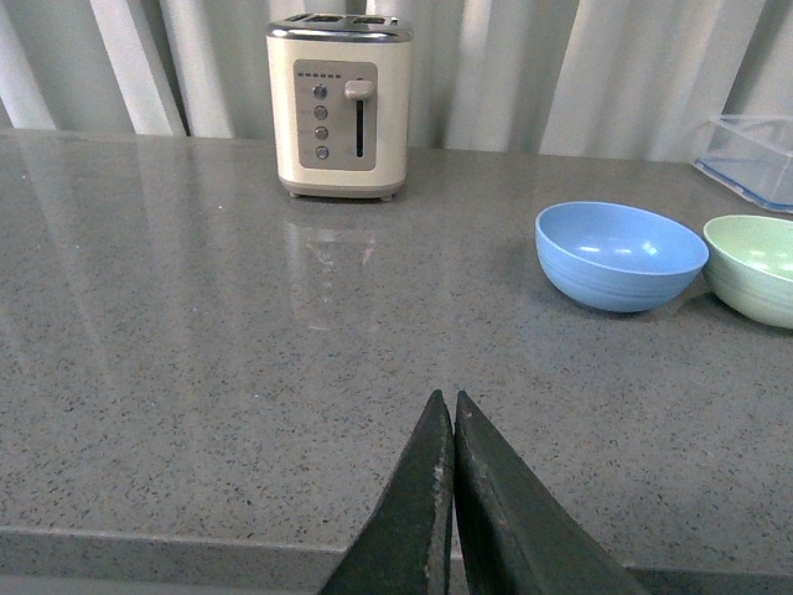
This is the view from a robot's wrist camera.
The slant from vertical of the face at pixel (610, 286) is 17°.
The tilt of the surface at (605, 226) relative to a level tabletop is 69°.
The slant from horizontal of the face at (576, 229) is 67°.
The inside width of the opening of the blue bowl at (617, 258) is 128 mm.
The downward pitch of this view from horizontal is 32°.
